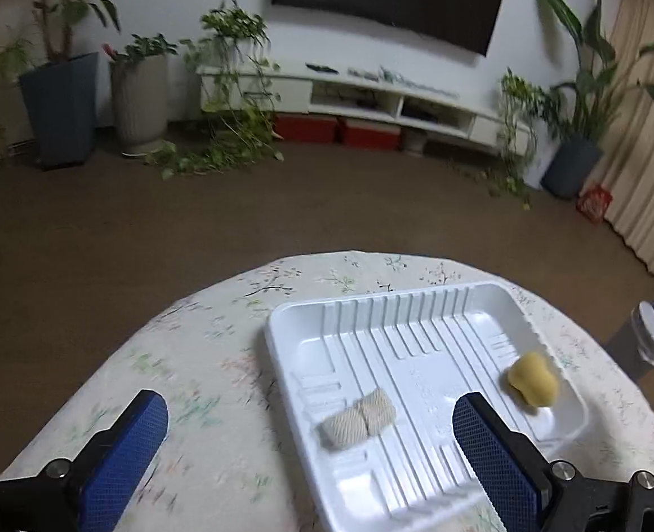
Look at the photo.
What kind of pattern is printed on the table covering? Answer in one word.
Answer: Floral
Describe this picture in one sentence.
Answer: A robot gripper's two blue-padded fingers reach over a round table holding a white tray with a yellow object and a beige object in it, with potted plants and a low white TV stand in the background.
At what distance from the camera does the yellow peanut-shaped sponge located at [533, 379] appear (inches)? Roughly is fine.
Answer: 10
